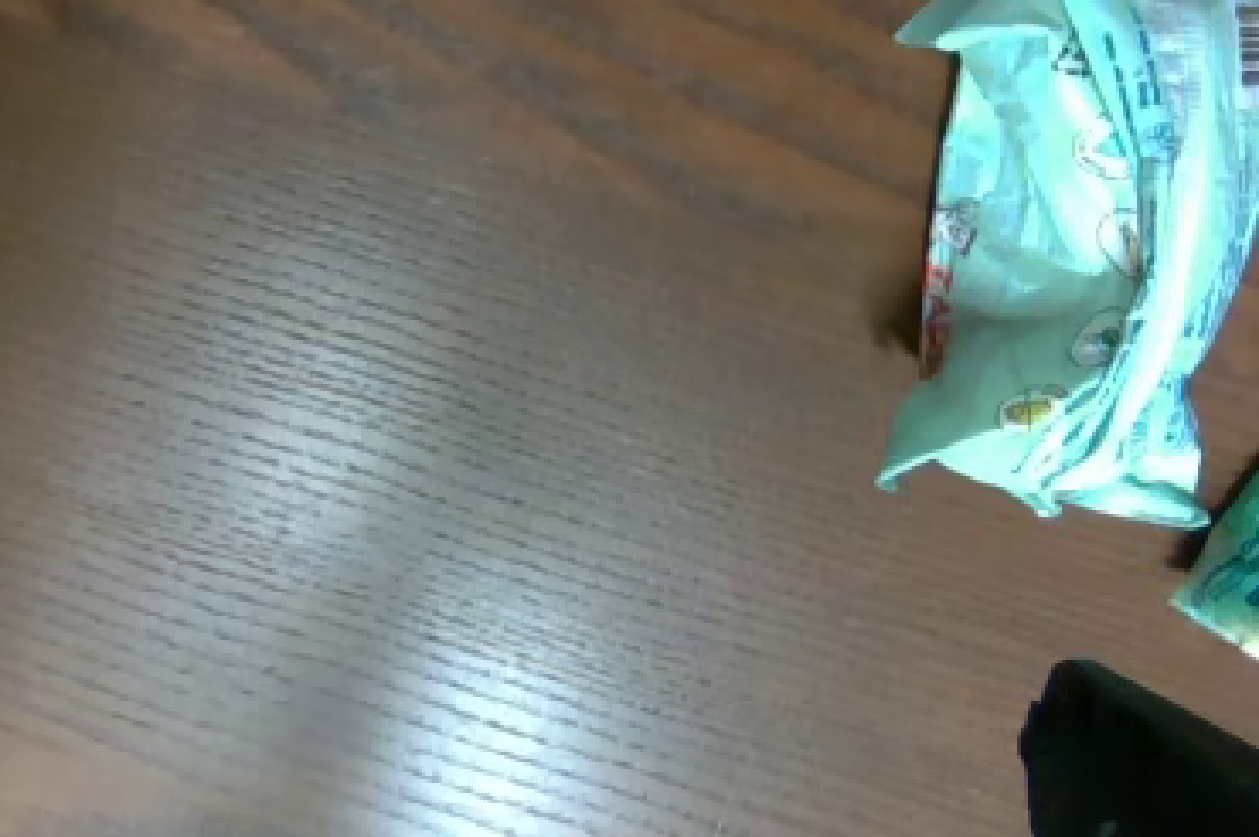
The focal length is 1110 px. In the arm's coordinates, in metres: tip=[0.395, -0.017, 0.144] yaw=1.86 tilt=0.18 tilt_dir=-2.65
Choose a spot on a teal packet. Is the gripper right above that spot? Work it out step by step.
Teal packet: pixel (1124, 32)
Going straight down, the gripper lands at: (507, 298)
Error right in the image: about 0.102 m
Error up in the image: about 0.058 m
Image right, in the arm's axes = (cos(yaw), sin(yaw)) = (cos(1.86), sin(1.86)) = (-0.285, 0.958)
Image up, in the arm's axes = (-sin(yaw), cos(yaw)) = (-0.958, -0.285)
Move = error right * image right + error up * image up = 0.102 * (-0.285, 0.958) + 0.058 * (-0.958, -0.285) = (-0.085, 0.081) m
New position = tip + move = (0.395, -0.017) + (-0.085, 0.081) = (0.310, 0.064) m
Length of the move = sqrt((-0.085)^2 + 0.081^2) = 0.117 m
Lined up (within 0.02 m)? 0.117 >= 0.02, so no
